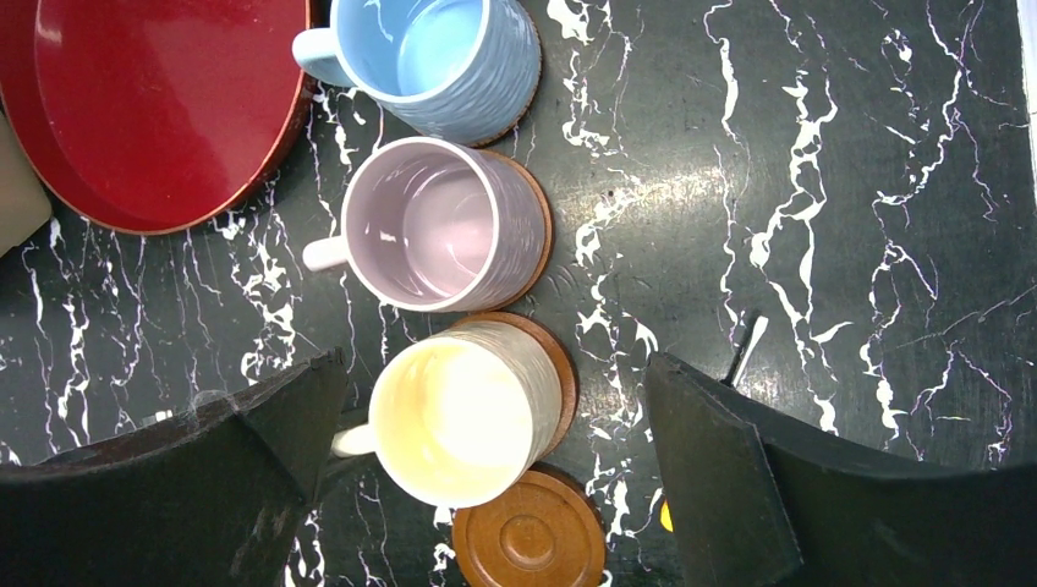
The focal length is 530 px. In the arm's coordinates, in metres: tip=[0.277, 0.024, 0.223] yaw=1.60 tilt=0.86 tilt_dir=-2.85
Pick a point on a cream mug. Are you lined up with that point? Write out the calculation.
Cream mug: pixel (473, 396)
Where the gripper would land, going straight down: (595, 310)
Gap right in the picture ≈ -0.057 m
Gap up in the picture ≈ -0.044 m
Picture right, in the arm's axes = (cos(yaw), sin(yaw)) = (cos(1.60), sin(1.60)) = (-0.029, 1.000)
Picture up, in the arm's axes = (-sin(yaw), cos(yaw)) = (-1.000, -0.029)
Move = gap right * picture right + gap up * picture up = -0.057 * (-0.029, 1.000) + (-0.044) * (-1.000, -0.029) = (0.046, -0.056) m
Goal = tip + move = (0.277, 0.024) + (0.046, -0.056) = (0.323, -0.032) m
Distance to move = sqrt(0.046^2 + (-0.056)^2) = 0.072 m
Lined up (within 0.02 m)? 0.072 >= 0.02, so no
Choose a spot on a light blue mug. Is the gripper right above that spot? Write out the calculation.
Light blue mug: pixel (440, 55)
Where the gripper would land, going straight down: (595, 310)
Gap right in the picture ≈ -0.094 m
Gap up in the picture ≈ 0.166 m
Picture right, in the arm's axes = (cos(yaw), sin(yaw)) = (cos(1.60), sin(1.60)) = (-0.029, 1.000)
Picture up, in the arm's axes = (-sin(yaw), cos(yaw)) = (-1.000, -0.029)
Move = gap right * picture right + gap up * picture up = -0.094 * (-0.029, 1.000) + 0.166 * (-1.000, -0.029) = (-0.163, -0.099) m
Goal = tip + move = (0.277, 0.024) + (-0.163, -0.099) = (0.114, -0.075) m
Distance to move = sqrt((-0.163)^2 + (-0.099)^2) = 0.191 m
Lined up (within 0.02 m)? 0.191 >= 0.02, so no
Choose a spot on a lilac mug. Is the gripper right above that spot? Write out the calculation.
Lilac mug: pixel (444, 241)
Where the gripper would land, going straight down: (595, 310)
Gap right in the picture ≈ -0.097 m
Gap up in the picture ≈ 0.047 m
Picture right, in the arm's axes = (cos(yaw), sin(yaw)) = (cos(1.60), sin(1.60)) = (-0.029, 1.000)
Picture up, in the arm's axes = (-sin(yaw), cos(yaw)) = (-1.000, -0.029)
Move = gap right * picture right + gap up * picture up = -0.097 * (-0.029, 1.000) + 0.047 * (-1.000, -0.029) = (-0.044, -0.098) m
Goal = tip + move = (0.277, 0.024) + (-0.044, -0.098) = (0.233, -0.074) m
Distance to move = sqrt((-0.044)^2 + (-0.098)^2) = 0.107 m
Lined up (within 0.02 m)? 0.107 >= 0.02, so no
